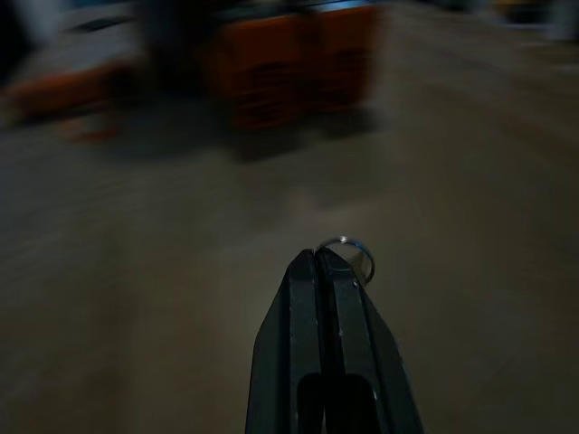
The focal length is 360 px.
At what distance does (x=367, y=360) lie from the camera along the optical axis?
6.5cm

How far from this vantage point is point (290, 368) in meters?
0.064

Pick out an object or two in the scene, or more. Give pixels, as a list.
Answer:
- small metal key ring (348, 251)

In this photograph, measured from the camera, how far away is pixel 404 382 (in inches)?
2.55

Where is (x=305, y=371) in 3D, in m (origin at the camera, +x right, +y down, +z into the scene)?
(0.003, 0.027, 0.062)

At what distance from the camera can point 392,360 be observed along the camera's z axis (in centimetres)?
6.7

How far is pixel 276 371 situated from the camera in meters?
0.065

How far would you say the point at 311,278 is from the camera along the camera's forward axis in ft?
0.281

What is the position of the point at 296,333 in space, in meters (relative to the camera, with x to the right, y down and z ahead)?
(0.001, 0.022, 0.070)

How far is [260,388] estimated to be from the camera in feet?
0.215

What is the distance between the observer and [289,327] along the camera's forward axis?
2.80 inches
